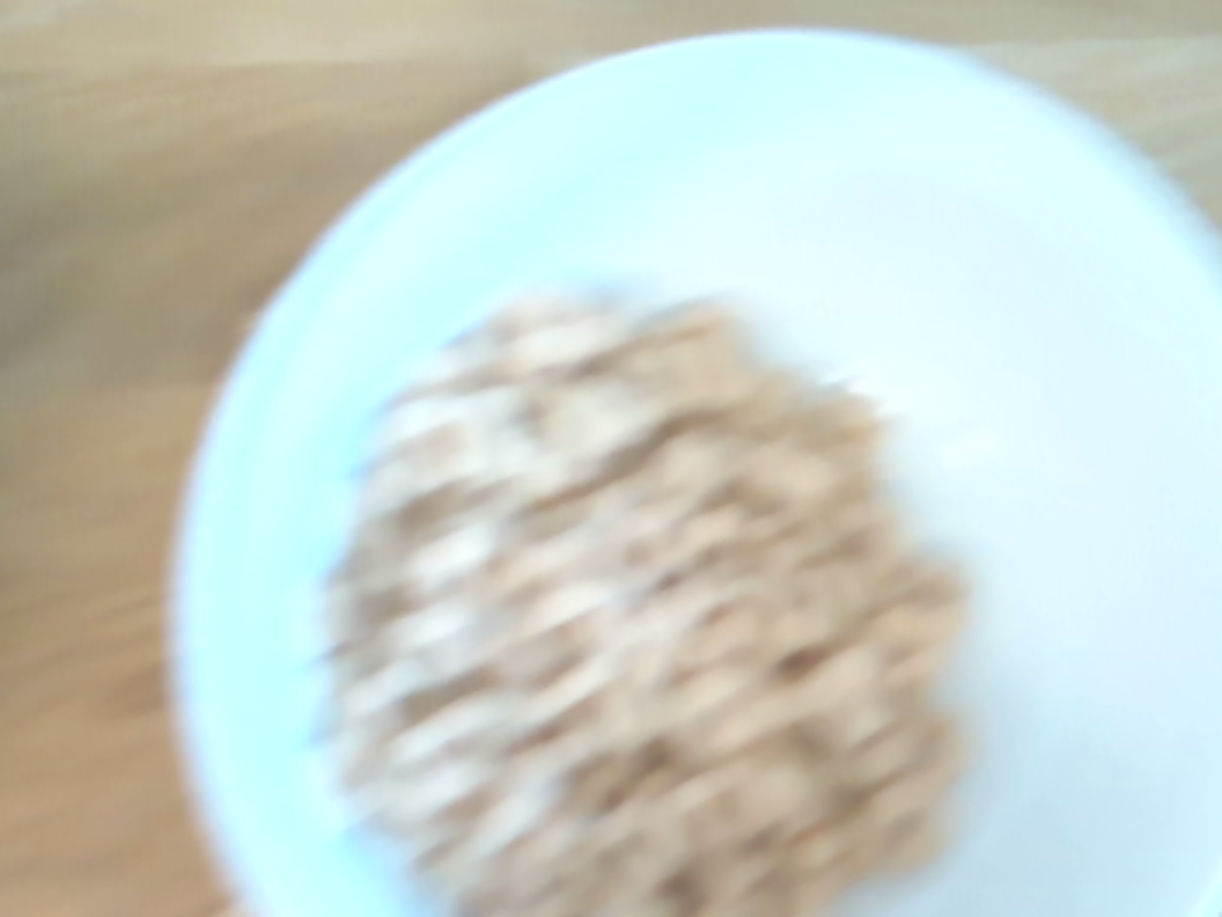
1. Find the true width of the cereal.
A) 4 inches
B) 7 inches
A
